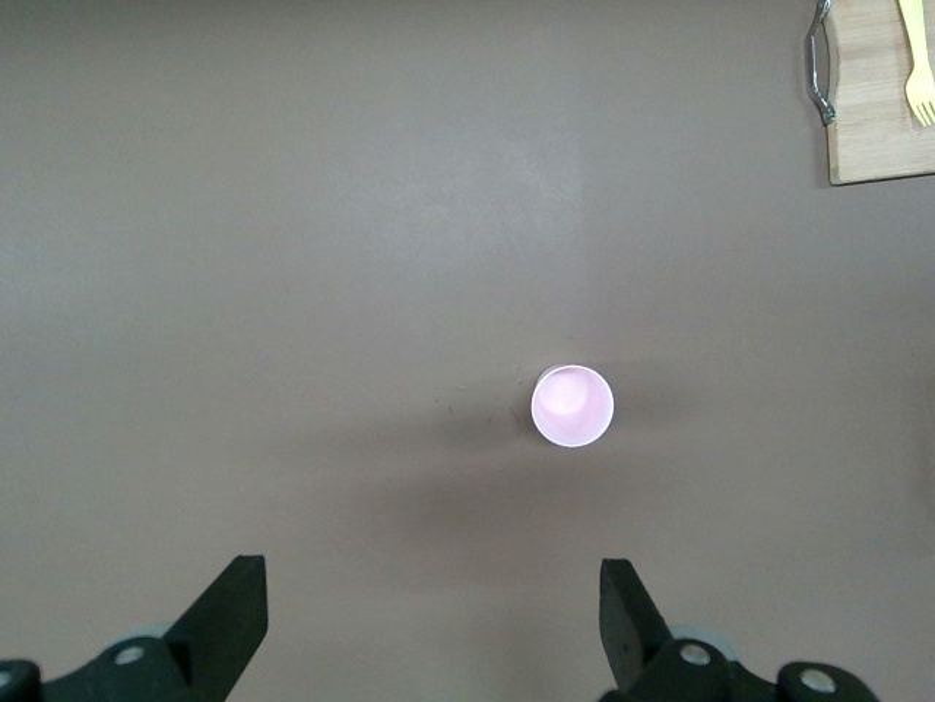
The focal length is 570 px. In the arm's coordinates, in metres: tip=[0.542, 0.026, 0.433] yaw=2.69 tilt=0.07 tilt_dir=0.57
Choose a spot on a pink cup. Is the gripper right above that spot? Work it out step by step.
Pink cup: at (573, 401)
Spot straight below the gripper: (478, 353)
Offset right in the image ~ 0.099 m
Offset up in the image ~ -0.050 m
Image right, in the arm's axes = (cos(yaw), sin(yaw)) = (cos(2.69), sin(2.69)) = (-0.900, 0.436)
Image up, in the arm's axes = (-sin(yaw), cos(yaw)) = (-0.436, -0.900)
Move = offset right * image right + offset up * image up = 0.099 * (-0.900, 0.436) + (-0.050) * (-0.436, -0.900) = (-0.067, 0.088) m
Target = tip + move = (0.542, 0.026) + (-0.067, 0.088) = (0.475, 0.114) m
Distance to move = sqrt((-0.067)**2 + 0.088**2) = 0.111 m
Lined up (within 0.02 m)? 0.111 >= 0.02, so no
